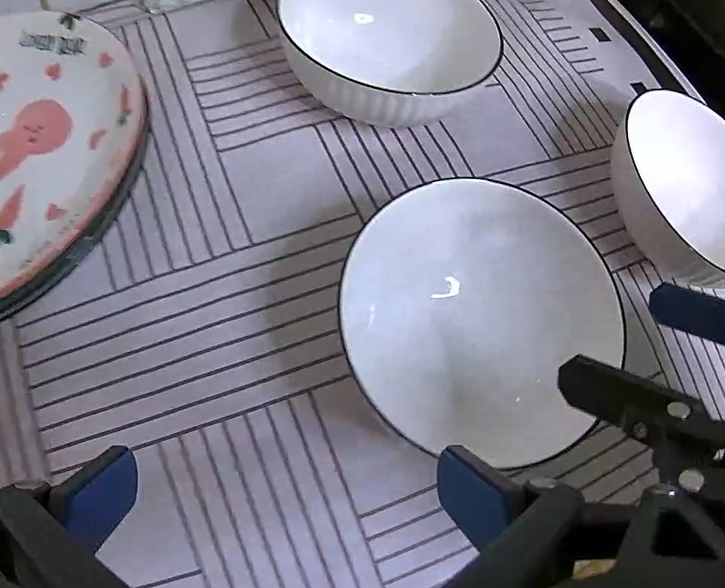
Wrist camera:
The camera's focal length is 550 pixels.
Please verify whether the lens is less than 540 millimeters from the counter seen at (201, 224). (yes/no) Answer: Yes.
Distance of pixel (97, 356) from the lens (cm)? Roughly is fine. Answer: 24 centimeters.
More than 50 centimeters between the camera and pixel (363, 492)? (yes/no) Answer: No.
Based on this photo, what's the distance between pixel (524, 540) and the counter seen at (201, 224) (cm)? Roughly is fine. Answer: 23 centimeters.
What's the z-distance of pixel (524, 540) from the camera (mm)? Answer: 79 millimeters.
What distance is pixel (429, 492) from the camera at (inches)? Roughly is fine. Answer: 9 inches.
